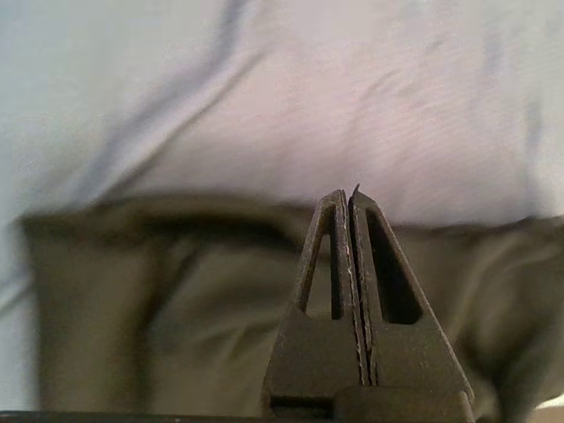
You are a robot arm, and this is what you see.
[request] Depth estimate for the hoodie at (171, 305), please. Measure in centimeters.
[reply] Approximately 21.7 cm
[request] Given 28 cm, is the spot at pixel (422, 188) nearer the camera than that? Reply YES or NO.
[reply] NO
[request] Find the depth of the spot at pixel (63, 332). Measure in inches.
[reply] Approximately 7.9 in
